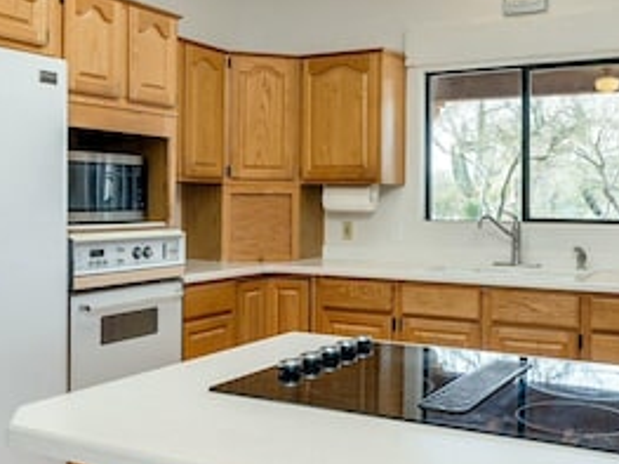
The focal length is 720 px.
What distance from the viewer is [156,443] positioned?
1093mm

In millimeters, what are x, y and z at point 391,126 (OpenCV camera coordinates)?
(481, -609, 4086)

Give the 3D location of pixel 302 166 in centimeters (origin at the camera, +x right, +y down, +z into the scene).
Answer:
(-3, -39, 425)

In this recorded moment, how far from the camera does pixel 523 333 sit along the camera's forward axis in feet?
10.7

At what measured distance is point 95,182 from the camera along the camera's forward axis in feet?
10.7

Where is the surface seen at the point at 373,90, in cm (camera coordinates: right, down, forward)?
(36, -79, 397)

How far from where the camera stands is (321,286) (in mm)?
3807

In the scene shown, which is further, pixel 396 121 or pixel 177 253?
pixel 396 121

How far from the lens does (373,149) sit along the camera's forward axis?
399 cm

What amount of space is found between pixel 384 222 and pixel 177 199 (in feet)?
3.94

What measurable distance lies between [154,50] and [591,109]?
2227mm

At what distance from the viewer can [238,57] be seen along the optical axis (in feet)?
13.6

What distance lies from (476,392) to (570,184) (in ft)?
8.89

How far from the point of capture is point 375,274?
3646mm

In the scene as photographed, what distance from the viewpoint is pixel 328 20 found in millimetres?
4460

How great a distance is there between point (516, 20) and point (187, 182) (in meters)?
2.04

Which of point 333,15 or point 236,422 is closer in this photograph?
point 236,422

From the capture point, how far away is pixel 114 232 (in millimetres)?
3120

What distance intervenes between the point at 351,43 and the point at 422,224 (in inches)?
47.1

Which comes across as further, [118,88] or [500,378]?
[118,88]

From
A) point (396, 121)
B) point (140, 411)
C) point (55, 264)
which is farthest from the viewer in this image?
point (396, 121)

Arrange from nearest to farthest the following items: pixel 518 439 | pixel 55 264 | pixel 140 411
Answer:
pixel 518 439
pixel 140 411
pixel 55 264

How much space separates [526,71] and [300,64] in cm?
129
